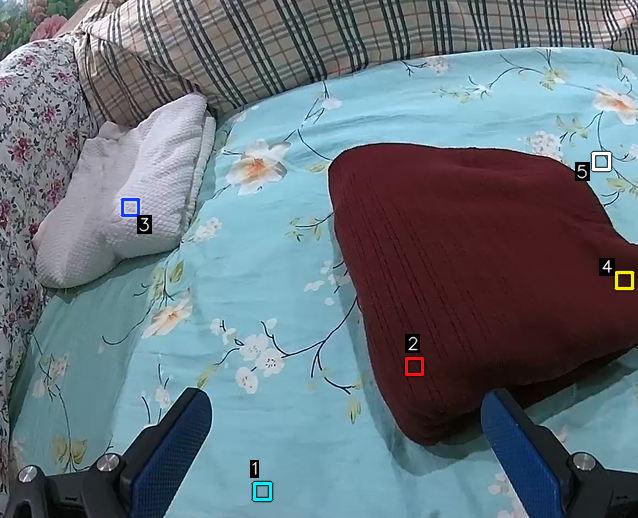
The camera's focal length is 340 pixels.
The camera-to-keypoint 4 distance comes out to 15.6 centimetres.
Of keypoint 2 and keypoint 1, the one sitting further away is keypoint 1.
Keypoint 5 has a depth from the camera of 29.8 centimetres.
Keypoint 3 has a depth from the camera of 40.6 centimetres.
